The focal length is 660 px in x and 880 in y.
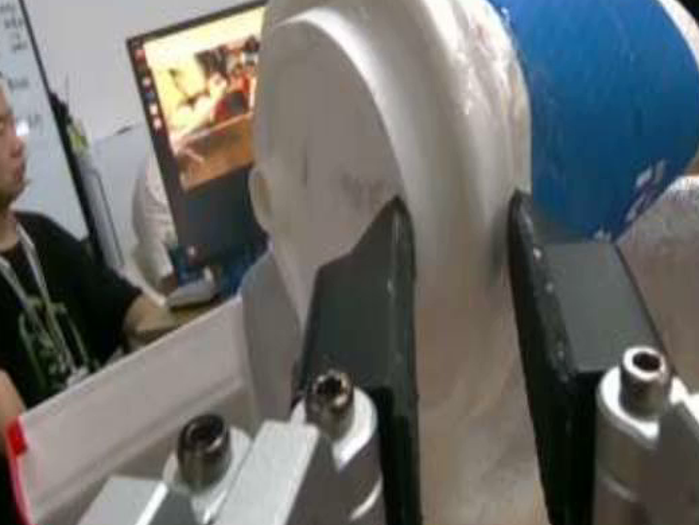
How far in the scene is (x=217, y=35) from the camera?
4.280 ft

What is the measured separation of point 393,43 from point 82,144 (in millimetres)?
3152

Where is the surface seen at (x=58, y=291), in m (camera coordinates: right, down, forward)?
(-0.777, 0.054, 1.852)

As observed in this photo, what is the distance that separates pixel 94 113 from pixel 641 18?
10.866ft

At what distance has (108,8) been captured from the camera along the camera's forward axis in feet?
10.79

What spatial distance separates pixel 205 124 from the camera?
4.320 feet

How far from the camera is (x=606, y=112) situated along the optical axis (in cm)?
14.5

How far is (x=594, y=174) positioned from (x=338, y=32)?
0.06 m

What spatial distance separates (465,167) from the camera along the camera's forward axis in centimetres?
12.0

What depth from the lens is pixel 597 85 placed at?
0.14m

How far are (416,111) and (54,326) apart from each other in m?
1.84

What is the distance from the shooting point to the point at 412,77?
125 millimetres

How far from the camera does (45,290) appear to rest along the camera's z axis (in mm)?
1788

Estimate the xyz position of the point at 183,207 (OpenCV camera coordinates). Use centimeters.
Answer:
(-32.7, -8.4, 134.8)

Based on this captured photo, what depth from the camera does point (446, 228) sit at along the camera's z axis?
0.12 metres

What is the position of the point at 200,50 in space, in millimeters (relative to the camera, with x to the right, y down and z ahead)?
(-287, -310, 1288)

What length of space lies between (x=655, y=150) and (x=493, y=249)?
0.192 feet
